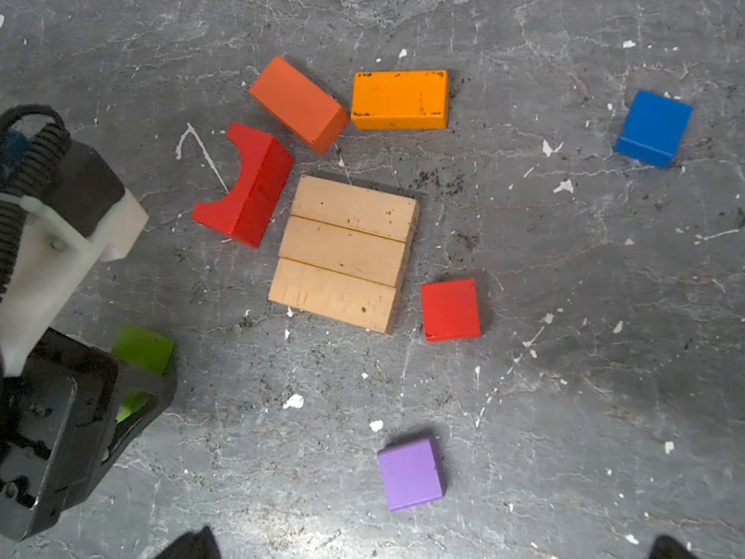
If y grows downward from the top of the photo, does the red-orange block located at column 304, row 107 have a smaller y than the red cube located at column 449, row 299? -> yes
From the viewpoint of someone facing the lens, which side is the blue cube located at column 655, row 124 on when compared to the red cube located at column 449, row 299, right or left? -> left
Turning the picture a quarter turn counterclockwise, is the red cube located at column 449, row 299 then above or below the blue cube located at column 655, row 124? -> below
